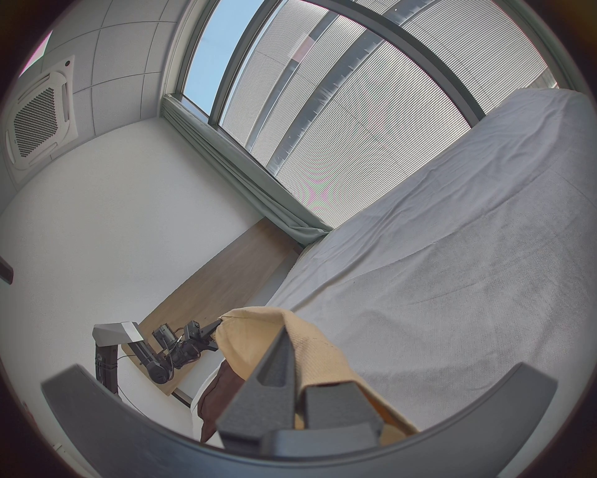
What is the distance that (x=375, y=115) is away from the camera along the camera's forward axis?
765 mm

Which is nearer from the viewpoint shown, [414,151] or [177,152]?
[414,151]

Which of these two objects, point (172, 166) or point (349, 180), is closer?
point (349, 180)

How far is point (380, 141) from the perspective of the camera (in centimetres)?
83.5

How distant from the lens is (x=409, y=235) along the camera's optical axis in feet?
1.34

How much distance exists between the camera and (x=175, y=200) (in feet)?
3.64

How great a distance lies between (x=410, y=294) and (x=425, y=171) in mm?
691

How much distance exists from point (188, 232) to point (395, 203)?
1333mm

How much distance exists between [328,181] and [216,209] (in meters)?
0.95

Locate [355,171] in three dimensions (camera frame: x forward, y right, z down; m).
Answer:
(1.002, 0.385, -0.457)

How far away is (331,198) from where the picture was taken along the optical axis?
1.19 m

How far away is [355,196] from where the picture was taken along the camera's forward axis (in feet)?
3.59

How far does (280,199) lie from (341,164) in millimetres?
543

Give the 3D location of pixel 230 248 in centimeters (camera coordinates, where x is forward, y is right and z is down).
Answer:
(115.6, -50.7, 7.4)

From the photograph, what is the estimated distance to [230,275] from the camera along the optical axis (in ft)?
3.46

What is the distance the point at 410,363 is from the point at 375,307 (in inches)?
6.07

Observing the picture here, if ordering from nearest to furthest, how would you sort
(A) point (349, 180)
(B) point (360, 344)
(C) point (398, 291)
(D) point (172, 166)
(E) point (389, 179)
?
1. (B) point (360, 344)
2. (C) point (398, 291)
3. (E) point (389, 179)
4. (A) point (349, 180)
5. (D) point (172, 166)

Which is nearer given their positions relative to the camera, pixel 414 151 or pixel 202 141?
pixel 414 151

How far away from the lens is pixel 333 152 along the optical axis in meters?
1.00

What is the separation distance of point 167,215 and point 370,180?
1505mm

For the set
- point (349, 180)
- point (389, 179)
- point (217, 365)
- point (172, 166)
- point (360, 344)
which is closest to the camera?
point (360, 344)

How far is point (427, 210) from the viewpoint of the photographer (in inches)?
16.29

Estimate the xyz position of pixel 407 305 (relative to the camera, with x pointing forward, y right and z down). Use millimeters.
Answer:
(254, 205, 124)
